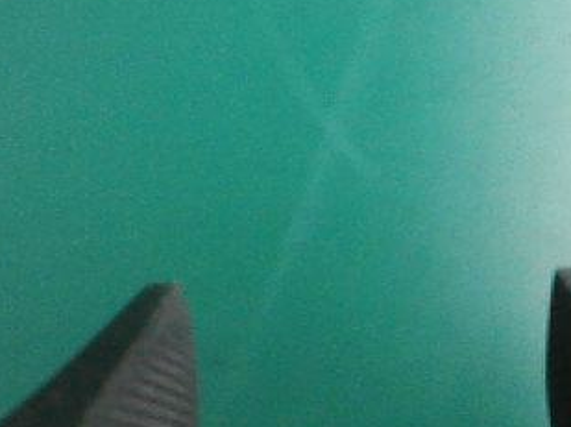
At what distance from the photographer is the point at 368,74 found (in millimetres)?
257

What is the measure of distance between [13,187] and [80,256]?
0.101 ft

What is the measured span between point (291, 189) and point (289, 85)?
0.031 metres

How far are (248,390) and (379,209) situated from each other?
5.9 centimetres

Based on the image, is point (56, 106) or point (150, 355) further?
point (56, 106)

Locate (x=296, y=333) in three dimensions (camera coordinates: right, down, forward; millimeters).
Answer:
(3, 32, 249)

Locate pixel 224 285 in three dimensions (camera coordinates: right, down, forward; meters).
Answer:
(-0.016, 0.019, 0.257)

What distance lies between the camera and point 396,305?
243mm

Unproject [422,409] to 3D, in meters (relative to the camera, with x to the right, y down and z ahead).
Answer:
(0.035, 0.049, 0.237)

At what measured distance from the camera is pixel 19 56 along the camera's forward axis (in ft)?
0.943

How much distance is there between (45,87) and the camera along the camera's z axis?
283mm

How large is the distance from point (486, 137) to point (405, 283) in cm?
4.5

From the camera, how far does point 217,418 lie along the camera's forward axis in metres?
0.250

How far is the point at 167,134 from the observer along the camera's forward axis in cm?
27.0

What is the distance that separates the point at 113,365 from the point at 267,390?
15.4 centimetres

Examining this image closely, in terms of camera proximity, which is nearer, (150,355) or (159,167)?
(150,355)

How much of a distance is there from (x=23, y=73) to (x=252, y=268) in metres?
0.097

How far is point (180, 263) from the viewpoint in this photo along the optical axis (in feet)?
0.857

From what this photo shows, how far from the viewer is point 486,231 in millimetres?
240

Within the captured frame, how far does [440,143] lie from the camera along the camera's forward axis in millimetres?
248

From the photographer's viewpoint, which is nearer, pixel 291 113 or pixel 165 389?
pixel 165 389
